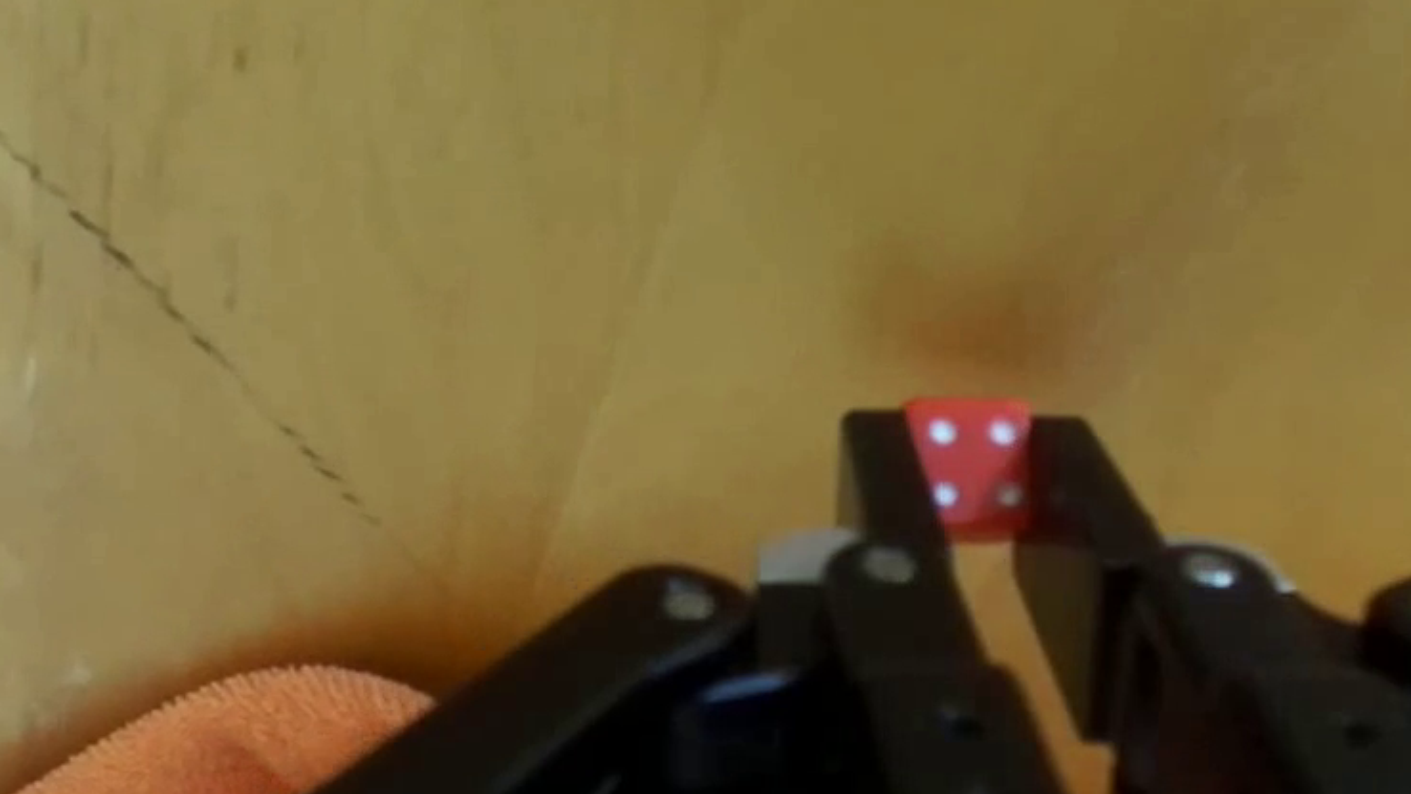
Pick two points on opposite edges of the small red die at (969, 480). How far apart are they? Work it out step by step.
True span ≈ 1.7 cm
Edges: (969, 400), (969, 542)
Span in the image = 542 − 400 = 142 px
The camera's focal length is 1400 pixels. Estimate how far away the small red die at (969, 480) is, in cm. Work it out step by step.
Distance from the camera = focal length × true span ÷ span in the image = 1400 × 1.7 ÷ 142 = 16.8 cm
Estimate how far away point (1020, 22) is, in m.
0.155
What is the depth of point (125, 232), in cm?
18.6
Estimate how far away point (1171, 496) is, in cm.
19.2
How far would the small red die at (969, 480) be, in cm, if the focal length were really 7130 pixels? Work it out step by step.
Distance from the camera = focal length × true span ÷ span in the image = 7130 × 1.7 ÷ 142 = 85.4 cm
